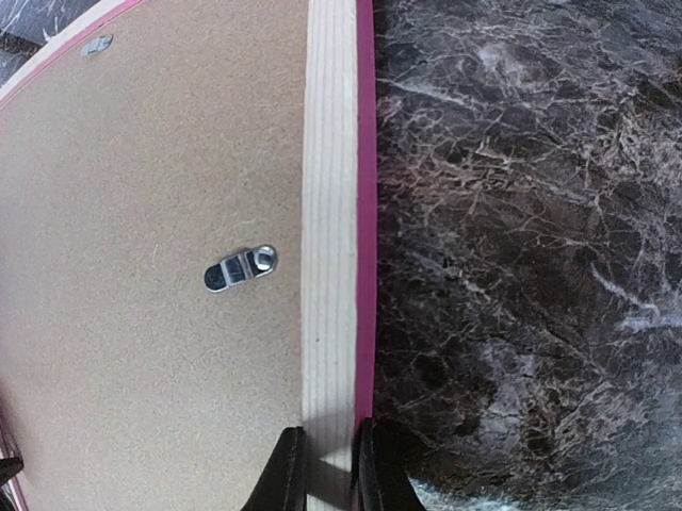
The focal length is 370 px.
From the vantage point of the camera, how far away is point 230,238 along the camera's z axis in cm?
11.2

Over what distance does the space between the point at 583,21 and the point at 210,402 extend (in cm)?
17.5

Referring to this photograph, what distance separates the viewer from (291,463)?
0.234 ft

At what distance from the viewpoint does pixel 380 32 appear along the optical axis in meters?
0.10

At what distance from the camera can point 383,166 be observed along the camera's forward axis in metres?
0.10

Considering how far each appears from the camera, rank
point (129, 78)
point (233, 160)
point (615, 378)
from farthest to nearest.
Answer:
point (129, 78) → point (233, 160) → point (615, 378)

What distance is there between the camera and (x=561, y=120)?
83 millimetres

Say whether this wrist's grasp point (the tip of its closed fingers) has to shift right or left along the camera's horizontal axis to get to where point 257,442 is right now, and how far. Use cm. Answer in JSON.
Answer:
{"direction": "left", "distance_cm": 2.4}

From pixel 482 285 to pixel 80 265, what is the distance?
168 mm

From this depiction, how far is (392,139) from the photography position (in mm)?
101

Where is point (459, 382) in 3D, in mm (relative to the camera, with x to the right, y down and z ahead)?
(36, 35, 94)

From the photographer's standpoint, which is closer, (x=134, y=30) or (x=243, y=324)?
(x=243, y=324)

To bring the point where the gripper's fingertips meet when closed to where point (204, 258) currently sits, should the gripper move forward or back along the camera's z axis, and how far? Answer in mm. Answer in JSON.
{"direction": "forward", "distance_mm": 22}

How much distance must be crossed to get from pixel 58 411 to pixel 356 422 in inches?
7.63

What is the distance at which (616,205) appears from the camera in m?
0.08

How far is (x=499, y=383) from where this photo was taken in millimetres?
90

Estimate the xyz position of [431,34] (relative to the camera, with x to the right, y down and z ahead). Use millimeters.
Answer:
(31, -68, 96)

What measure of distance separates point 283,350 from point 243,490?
0.06 meters

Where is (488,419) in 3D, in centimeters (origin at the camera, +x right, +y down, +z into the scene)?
(4.5, 4.7, 9.0)

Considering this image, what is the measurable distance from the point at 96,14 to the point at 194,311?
19.6cm

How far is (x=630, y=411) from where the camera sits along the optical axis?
0.07 m

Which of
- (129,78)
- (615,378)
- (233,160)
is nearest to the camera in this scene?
(615,378)

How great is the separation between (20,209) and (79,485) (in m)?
0.18

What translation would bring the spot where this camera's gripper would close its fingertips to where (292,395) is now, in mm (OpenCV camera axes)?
(-12, -11, 7)

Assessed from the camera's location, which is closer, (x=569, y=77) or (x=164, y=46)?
(x=569, y=77)

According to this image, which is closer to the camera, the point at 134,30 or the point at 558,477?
the point at 558,477

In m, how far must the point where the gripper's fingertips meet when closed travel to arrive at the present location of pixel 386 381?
0.02
